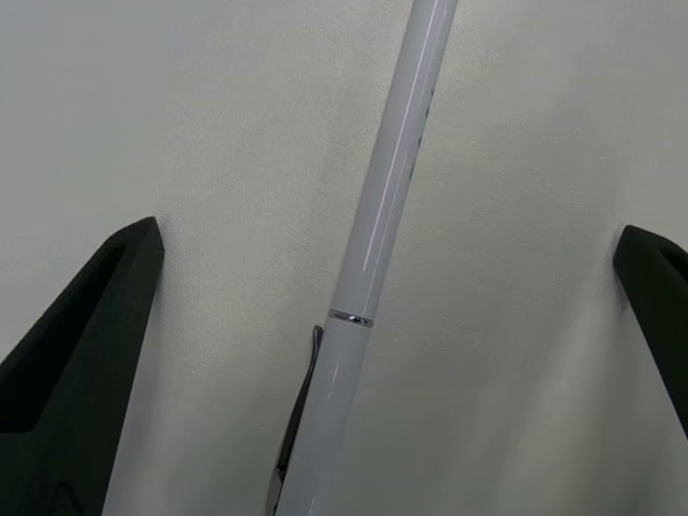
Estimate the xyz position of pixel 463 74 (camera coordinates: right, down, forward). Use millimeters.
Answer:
(26, -40, 131)

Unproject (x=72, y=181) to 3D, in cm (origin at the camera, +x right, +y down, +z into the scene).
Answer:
(-5.7, -1.6, 12.7)

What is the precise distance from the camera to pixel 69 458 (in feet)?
0.250

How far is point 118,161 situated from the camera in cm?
12.8

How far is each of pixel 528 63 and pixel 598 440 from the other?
8.3cm

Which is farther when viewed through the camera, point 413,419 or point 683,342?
point 413,419

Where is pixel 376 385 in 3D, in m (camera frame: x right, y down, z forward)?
(0.007, 0.027, 0.126)

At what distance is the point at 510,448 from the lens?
0.412 ft

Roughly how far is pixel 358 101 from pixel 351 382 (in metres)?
0.060

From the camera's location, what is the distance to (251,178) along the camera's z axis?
12.8 cm

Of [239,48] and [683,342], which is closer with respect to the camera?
[683,342]

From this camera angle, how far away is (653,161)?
0.431 ft

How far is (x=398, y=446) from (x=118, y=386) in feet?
0.194

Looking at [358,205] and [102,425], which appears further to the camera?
[358,205]

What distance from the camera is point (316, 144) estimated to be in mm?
129

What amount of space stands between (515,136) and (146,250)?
8.0 centimetres

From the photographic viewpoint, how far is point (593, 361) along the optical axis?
12.8cm

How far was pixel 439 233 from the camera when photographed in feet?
0.422

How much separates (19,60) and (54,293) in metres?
0.050

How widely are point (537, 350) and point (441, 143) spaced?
4.9 cm

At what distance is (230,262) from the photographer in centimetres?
12.7
